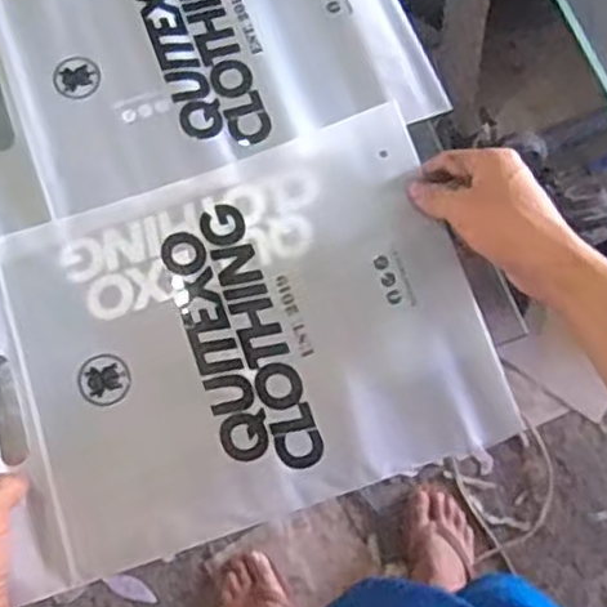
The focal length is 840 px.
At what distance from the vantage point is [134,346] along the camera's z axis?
0.599 m

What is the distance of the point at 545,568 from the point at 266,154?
1.063m

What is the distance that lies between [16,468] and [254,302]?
19.8 cm

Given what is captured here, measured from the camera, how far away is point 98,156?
2.063ft

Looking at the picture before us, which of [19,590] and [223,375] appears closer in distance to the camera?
[19,590]

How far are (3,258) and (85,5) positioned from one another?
0.218 m

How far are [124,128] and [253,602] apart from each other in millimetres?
939

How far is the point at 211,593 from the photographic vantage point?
54.23 inches

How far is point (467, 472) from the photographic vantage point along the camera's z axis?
1.467 m

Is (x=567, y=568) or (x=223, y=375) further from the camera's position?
(x=567, y=568)

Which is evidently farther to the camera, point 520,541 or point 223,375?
point 520,541

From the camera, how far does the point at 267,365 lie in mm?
605

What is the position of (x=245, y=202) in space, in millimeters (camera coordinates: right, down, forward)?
(-44, -76, 628)

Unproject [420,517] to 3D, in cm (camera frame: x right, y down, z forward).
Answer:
(18.6, 34.1, 139.8)

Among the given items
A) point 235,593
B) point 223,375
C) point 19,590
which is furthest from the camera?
point 235,593

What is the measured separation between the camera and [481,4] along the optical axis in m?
1.267

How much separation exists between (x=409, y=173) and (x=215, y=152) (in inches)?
5.73

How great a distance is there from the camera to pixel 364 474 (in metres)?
0.586

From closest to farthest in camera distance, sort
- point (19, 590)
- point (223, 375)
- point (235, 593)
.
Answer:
point (19, 590) < point (223, 375) < point (235, 593)

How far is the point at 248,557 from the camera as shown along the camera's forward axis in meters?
1.380

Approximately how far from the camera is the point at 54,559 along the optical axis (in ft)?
1.801

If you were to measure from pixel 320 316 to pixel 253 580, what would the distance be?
877mm

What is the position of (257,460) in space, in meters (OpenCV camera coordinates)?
(-0.033, 0.107, 0.587)
